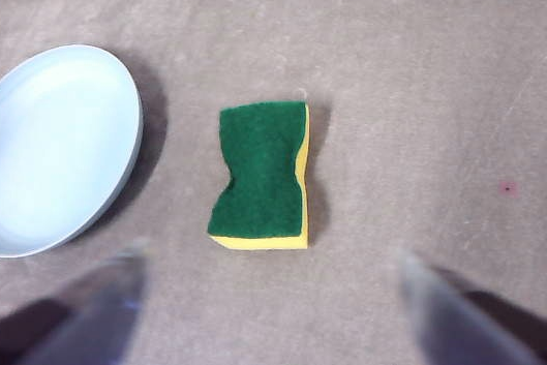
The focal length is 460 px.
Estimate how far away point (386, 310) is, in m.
0.294
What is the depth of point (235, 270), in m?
0.336
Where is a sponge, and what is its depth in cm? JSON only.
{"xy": [260, 211], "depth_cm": 30.6}
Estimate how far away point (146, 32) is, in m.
0.453
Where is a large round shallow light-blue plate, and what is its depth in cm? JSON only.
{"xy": [49, 145], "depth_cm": 43.1}
